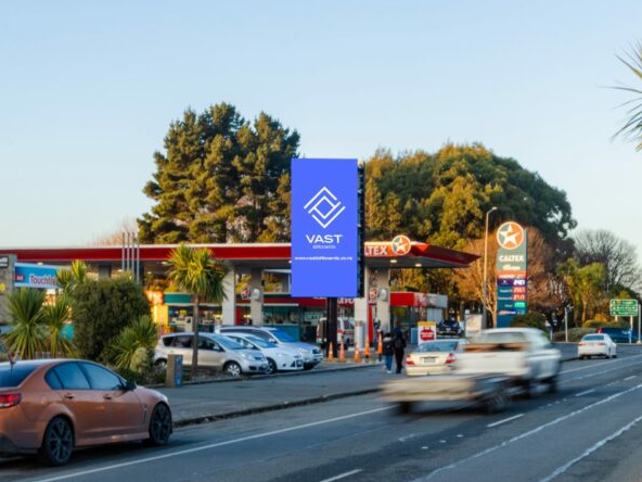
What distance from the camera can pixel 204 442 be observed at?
1800 cm

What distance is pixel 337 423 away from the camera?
21082 millimetres

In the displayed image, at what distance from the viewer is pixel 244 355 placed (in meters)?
38.9

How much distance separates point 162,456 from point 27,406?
2.27m

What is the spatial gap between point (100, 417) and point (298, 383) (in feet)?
61.0

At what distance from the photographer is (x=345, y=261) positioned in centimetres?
4624

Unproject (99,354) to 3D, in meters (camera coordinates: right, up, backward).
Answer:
(-6.71, -3.44, -34.32)

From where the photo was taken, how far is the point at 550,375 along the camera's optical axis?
28106 mm

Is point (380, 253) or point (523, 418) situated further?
point (380, 253)

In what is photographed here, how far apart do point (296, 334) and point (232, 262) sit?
7059 mm

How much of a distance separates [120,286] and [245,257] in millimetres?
30627

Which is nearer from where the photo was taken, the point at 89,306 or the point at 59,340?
the point at 59,340

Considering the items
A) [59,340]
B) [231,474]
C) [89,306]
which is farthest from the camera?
[89,306]

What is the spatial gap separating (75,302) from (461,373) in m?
14.7

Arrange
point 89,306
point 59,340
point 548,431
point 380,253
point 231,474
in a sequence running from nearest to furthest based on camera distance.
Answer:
point 231,474
point 548,431
point 59,340
point 89,306
point 380,253

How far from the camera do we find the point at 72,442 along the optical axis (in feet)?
50.7

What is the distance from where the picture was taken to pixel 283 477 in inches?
533

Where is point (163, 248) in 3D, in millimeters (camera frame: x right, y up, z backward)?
(-9452, -426, -67779)

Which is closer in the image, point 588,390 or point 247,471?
point 247,471

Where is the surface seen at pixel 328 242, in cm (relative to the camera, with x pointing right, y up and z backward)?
(30, -7, -4618)

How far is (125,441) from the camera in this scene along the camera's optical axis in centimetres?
1663

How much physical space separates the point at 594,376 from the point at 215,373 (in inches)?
521

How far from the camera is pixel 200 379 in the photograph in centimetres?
3578
